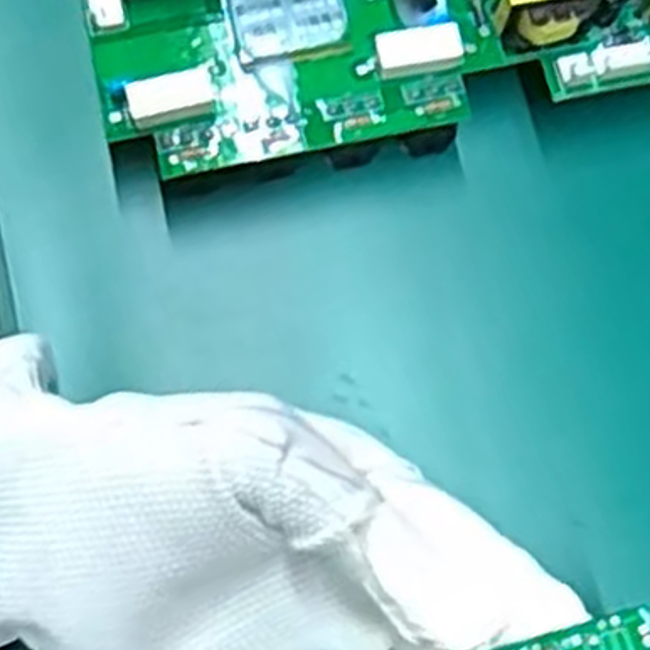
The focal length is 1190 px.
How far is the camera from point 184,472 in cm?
25.7

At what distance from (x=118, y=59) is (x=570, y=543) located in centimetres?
17.5

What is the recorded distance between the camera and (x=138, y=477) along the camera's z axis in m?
0.260

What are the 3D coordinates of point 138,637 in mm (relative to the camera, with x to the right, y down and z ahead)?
(-41, 69, 276)

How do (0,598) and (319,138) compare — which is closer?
(0,598)

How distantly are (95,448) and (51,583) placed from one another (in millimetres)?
33

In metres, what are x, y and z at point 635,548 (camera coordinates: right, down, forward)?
(0.081, 0.057, 0.322)

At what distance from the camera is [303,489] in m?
0.257

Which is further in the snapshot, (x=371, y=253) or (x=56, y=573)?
(x=371, y=253)

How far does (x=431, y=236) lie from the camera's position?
343mm

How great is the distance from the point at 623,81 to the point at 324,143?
8.4cm

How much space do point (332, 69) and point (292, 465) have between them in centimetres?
11.4

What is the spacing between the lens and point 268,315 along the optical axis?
334 millimetres

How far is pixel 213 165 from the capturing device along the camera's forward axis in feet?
1.027

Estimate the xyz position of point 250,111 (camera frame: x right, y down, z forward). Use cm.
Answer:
(-2.0, -5.7, 31.2)

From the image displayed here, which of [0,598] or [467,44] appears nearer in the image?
[0,598]

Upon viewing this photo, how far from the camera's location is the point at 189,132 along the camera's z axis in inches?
12.21

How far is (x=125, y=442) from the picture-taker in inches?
10.44

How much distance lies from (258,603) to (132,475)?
0.047 meters

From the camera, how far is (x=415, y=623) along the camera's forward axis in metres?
0.261

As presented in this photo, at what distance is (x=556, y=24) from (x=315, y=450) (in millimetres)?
130
